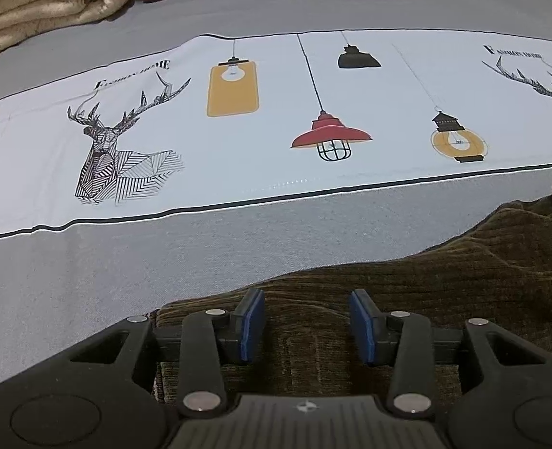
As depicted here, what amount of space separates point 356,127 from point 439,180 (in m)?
0.11

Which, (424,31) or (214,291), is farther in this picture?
(424,31)

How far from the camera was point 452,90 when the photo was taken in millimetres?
406

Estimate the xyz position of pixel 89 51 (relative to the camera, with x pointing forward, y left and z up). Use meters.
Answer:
(0.559, 0.364, 0.321)

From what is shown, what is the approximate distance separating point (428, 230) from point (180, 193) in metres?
0.23

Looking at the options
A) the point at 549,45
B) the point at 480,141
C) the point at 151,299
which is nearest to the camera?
the point at 151,299

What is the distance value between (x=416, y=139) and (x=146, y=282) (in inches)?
11.92

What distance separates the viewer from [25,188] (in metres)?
0.36

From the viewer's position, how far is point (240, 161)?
354mm

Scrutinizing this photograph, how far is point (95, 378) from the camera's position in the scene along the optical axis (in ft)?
0.21

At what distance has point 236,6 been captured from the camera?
60.1cm

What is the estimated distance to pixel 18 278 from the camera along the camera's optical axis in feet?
0.96

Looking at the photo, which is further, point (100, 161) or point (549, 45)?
point (549, 45)

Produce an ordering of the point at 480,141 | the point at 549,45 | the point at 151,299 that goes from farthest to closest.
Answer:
the point at 549,45, the point at 480,141, the point at 151,299

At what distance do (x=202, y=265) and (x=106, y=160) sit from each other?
0.19 meters

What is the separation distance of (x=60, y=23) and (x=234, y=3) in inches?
18.08

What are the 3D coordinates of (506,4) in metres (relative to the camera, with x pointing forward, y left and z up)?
(0.612, -0.544, 0.533)

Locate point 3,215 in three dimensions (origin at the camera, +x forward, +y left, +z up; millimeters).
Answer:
(341, 331, 8)

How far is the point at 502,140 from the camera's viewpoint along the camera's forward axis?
351 millimetres

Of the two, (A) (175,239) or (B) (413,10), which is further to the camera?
(B) (413,10)

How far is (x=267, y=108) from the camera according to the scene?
0.40 meters

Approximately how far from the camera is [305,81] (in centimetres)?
43.0

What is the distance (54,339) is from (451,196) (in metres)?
0.38
